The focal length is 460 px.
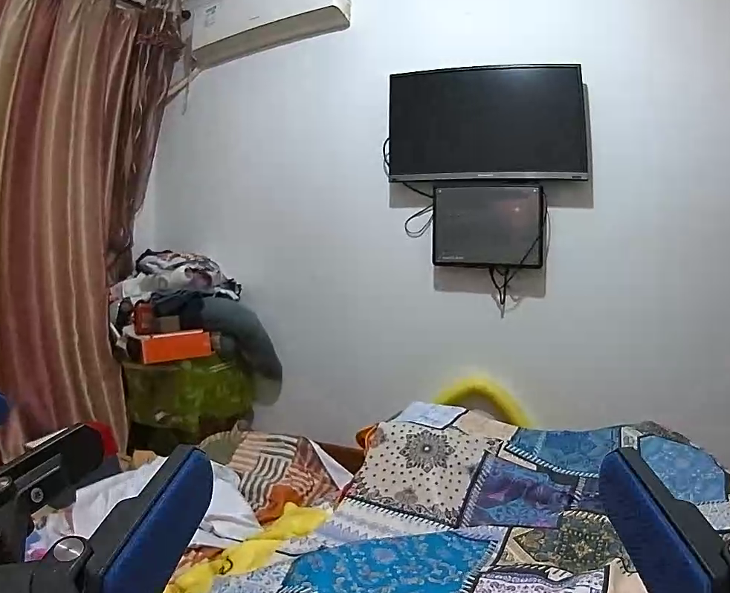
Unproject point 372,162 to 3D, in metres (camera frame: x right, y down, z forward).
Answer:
(0.023, -0.541, 1.803)

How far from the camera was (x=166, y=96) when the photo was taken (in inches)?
87.79

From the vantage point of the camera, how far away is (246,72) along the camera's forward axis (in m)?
2.037

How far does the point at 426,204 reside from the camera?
1727mm

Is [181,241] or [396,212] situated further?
[181,241]

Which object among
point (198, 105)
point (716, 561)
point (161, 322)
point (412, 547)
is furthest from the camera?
point (198, 105)

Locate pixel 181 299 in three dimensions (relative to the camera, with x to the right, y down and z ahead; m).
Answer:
(-0.743, 0.003, 1.753)

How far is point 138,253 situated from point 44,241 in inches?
24.79

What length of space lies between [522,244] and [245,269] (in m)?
1.231

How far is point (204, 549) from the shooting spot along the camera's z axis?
2.517 ft

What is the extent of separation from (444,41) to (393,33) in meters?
0.230

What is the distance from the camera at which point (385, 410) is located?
6.086 feet

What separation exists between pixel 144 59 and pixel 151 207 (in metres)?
0.826

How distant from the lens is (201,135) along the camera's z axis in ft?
7.101

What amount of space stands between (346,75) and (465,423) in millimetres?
1523

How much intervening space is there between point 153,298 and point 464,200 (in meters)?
1.308

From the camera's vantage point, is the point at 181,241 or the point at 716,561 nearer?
the point at 716,561

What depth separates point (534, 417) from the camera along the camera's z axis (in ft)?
5.290

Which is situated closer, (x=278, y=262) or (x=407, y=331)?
(x=407, y=331)

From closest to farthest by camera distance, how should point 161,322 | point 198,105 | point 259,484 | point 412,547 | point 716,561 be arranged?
point 716,561 < point 412,547 < point 259,484 < point 161,322 < point 198,105

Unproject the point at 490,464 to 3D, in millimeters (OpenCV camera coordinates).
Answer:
(245, 331, 843)

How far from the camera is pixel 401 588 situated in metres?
0.482

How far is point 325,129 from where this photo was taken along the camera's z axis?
188.1 centimetres
